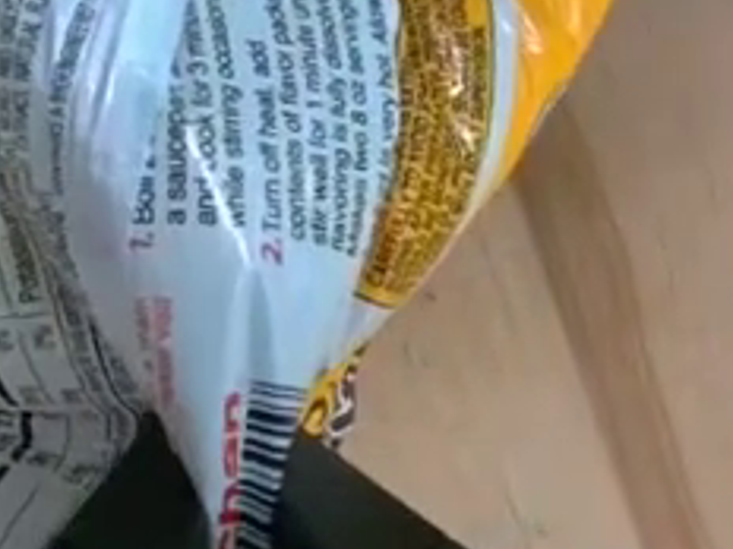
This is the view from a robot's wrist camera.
**Which lies at a shorter distance from the camera: point (x=693, y=440) or the crinkled yellow plastic snack packet at (x=80, y=206)?**
The crinkled yellow plastic snack packet at (x=80, y=206)

**Which lies at a shorter distance from the camera: point (x=684, y=33) or point (x=55, y=395)?**
Point (x=55, y=395)

**Which lies at a shorter distance from the camera: point (x=617, y=351) or point (x=1, y=206)?**
Point (x=1, y=206)

